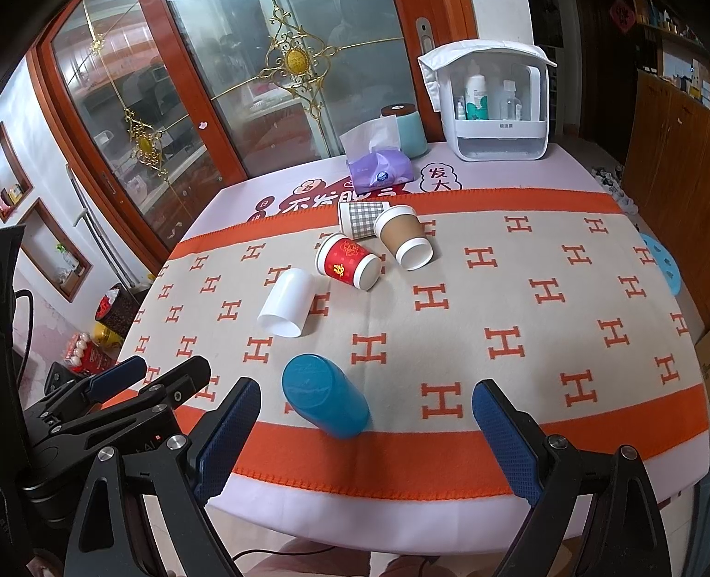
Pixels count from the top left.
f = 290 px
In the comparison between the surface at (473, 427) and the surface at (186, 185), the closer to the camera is the surface at (473, 427).
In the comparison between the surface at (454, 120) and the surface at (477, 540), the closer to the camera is the surface at (477, 540).
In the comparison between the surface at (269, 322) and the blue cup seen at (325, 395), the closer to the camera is the blue cup seen at (325, 395).
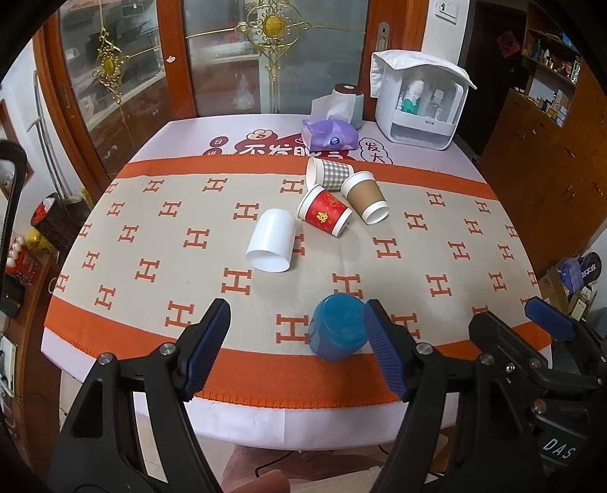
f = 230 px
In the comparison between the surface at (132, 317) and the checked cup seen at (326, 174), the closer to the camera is the surface at (132, 317).
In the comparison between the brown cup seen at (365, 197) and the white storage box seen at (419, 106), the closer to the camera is the brown cup.
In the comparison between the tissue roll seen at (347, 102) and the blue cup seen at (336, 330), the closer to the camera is the blue cup.
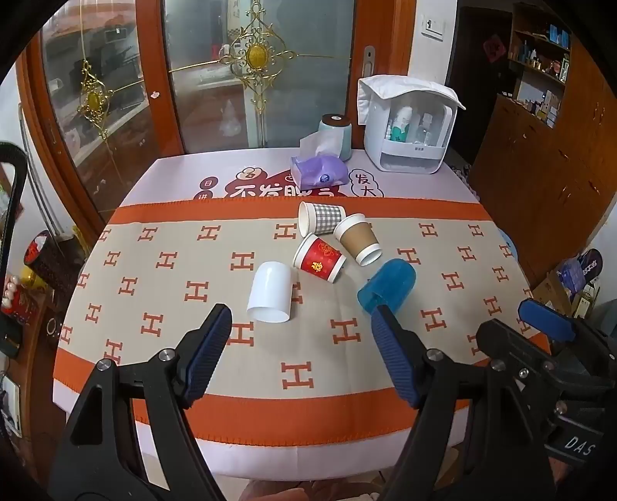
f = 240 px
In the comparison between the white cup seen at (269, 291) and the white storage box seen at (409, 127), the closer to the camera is the white cup.
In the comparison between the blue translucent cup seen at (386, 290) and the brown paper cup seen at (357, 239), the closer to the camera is the blue translucent cup.
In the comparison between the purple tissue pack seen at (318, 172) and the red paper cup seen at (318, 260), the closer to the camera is the red paper cup.
